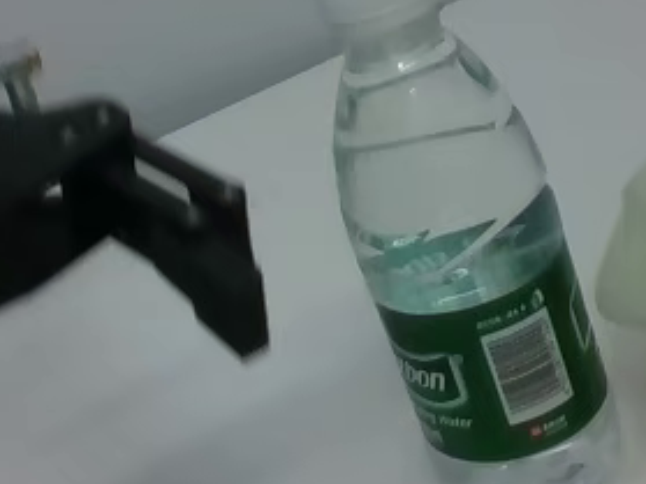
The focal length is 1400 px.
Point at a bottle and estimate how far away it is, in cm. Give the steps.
Pixel: (450, 211)
Endpoints: (360, 263), (553, 198)
Span in pixels = √((553 - 360)² + (263 - 198)²) = 204 px
True span ≈ 5.7 cm
Depth = focal length × true span / span in pixels = 1400 × 5.7 / 204 = 39.1 cm
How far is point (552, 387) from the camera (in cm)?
39.7
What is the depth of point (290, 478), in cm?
48.3
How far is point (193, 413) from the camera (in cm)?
54.0
